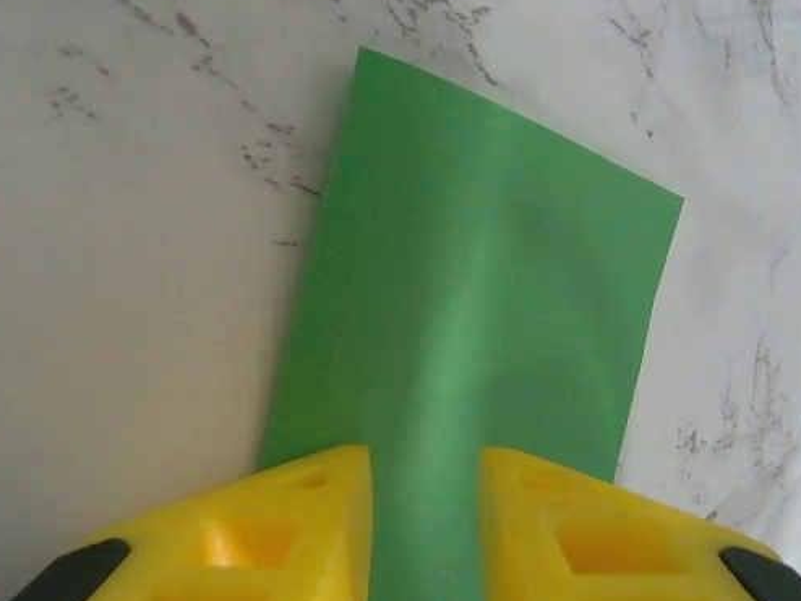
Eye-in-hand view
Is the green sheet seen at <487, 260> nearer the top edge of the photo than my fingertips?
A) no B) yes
B
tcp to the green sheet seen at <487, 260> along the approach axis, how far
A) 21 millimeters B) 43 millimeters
A
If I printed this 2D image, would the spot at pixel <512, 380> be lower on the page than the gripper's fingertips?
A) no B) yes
A
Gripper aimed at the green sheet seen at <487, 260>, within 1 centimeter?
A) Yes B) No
B
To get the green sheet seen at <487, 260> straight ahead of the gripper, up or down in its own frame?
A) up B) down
A
